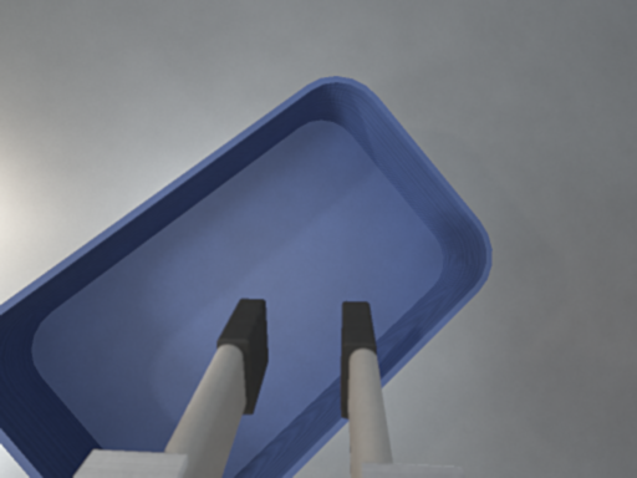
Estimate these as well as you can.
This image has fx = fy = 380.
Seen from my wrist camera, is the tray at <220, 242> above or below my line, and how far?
up 0.7 centimeters
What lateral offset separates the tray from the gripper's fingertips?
left 5.0 centimeters
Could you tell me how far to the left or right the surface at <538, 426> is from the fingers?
right 12.8 centimeters
